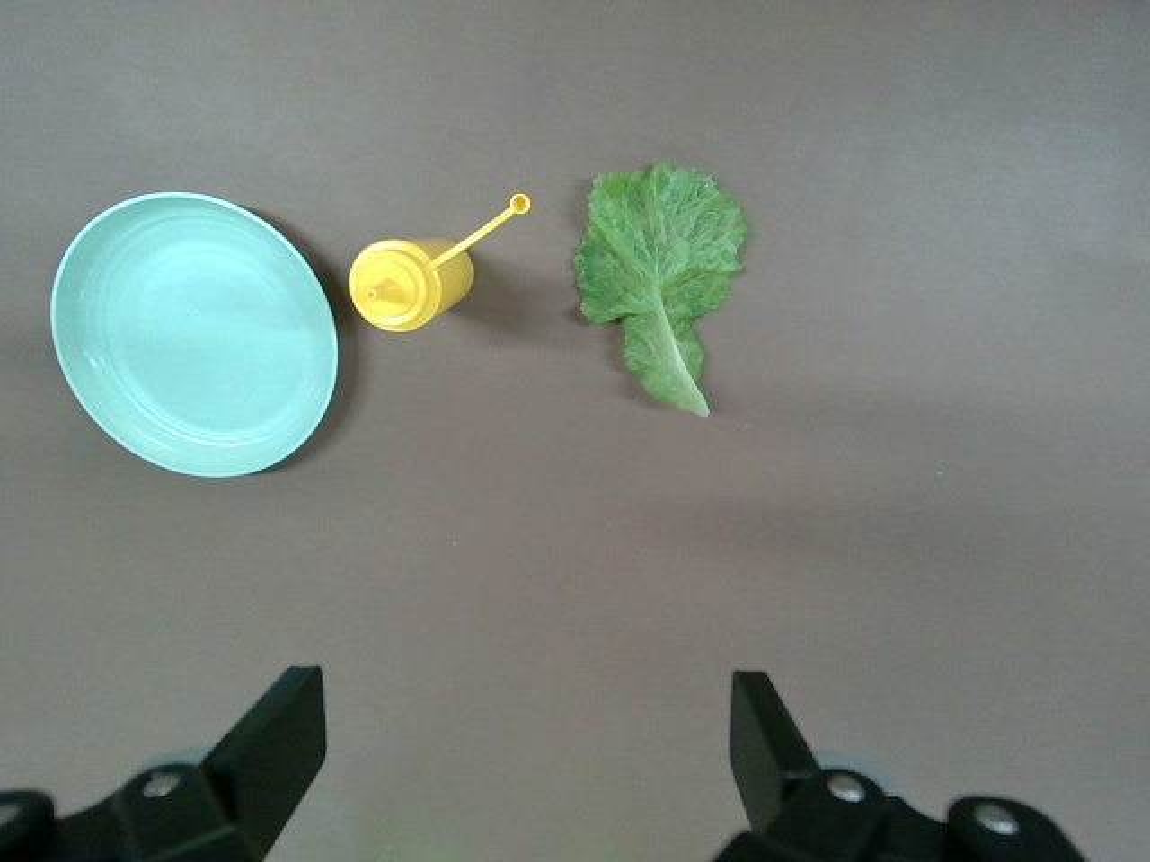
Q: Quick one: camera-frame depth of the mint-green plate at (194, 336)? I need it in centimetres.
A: 49.6 cm
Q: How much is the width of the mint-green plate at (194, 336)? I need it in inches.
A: 7.8 in
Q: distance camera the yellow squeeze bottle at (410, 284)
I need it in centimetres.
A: 34.6 cm
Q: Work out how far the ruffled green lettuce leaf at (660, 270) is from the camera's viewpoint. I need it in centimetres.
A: 46.9 cm
